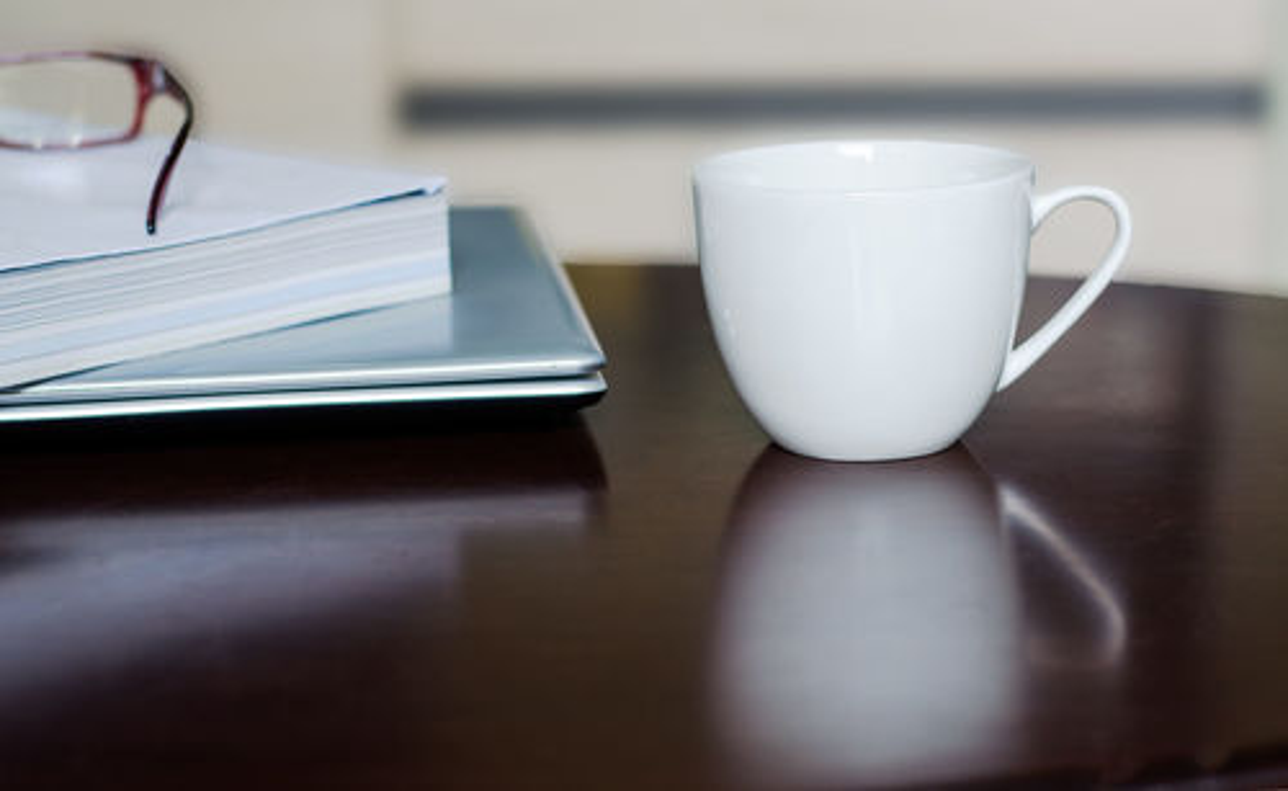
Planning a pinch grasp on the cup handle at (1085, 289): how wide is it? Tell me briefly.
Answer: Probably around 24 mm.
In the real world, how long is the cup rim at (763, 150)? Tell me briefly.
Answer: 86 mm.
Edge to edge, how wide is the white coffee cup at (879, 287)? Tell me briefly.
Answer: Best guess: 77 mm.
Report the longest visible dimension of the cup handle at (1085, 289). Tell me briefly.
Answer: It comes to about 58 mm.
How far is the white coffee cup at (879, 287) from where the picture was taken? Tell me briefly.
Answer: Close to 578 mm.
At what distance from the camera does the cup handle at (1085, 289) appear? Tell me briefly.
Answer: The depth is 622 mm.
